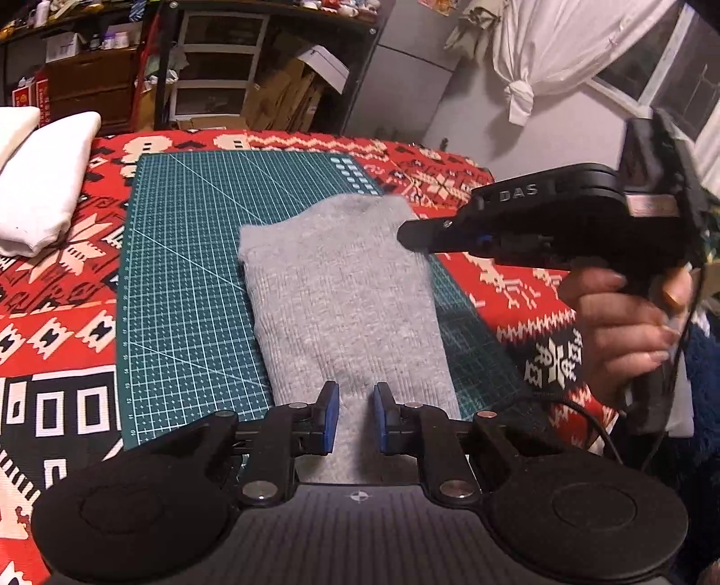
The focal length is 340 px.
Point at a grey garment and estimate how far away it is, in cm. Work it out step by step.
Pixel: (343, 307)
Edges: (265, 361), (438, 325)
Apparent span = √((438 − 265)² + (361 − 325)²) = 177 px
True span ≈ 10.9 cm
Distance from the camera = focal length × true span ÷ apparent span = 340 × 10.9 ÷ 177 = 20.9 cm
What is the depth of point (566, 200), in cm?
11.8
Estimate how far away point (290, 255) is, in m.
0.225
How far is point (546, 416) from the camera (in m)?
0.250
